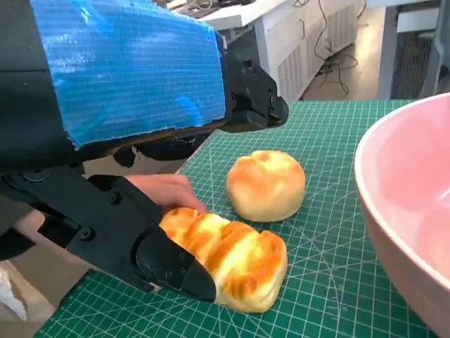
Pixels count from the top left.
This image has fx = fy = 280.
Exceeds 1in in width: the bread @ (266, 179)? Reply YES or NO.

YES

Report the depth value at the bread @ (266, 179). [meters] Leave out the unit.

0.234

